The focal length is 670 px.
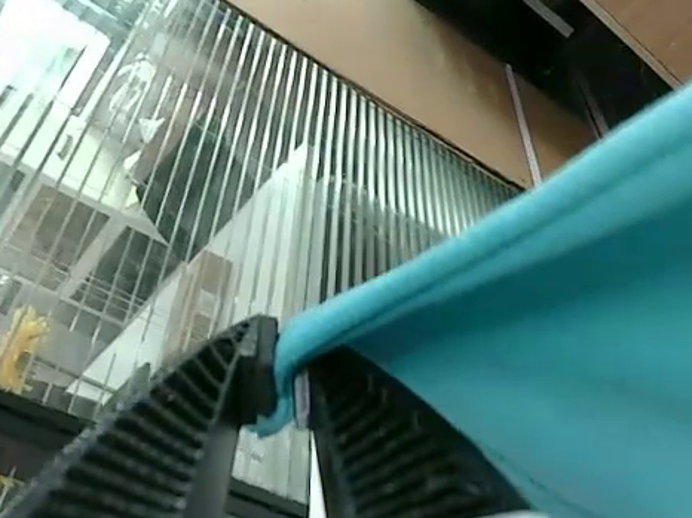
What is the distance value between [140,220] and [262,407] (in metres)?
0.794

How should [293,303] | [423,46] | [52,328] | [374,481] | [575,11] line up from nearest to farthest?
[374,481] < [52,328] < [293,303] < [423,46] < [575,11]

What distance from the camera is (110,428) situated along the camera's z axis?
9.5cm

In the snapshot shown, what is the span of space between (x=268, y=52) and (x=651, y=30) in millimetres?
802

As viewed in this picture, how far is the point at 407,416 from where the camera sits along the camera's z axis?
10.3cm

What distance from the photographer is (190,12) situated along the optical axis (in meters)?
1.156

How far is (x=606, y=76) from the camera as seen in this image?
2.068 metres

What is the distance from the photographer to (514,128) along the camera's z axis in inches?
64.12

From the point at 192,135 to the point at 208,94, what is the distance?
0.345 ft

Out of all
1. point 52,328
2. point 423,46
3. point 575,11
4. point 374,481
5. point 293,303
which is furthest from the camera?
point 575,11

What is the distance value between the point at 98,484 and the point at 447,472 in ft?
0.149

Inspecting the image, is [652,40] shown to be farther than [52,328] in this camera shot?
Yes

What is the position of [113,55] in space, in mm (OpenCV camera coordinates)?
(-351, -307, 990)

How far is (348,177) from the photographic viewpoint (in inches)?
46.00

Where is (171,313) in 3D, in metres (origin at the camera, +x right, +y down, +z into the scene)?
(-0.215, 0.068, 0.822)

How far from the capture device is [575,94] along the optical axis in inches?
79.69

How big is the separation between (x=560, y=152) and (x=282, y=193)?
0.942 metres

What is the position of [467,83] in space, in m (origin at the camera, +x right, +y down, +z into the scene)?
(0.287, -0.416, 1.595)

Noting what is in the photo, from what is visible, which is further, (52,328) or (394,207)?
(394,207)

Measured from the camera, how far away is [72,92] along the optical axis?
35.61 inches

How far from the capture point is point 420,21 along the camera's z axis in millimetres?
1624

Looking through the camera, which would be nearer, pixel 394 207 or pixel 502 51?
pixel 394 207

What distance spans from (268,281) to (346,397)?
84.2cm
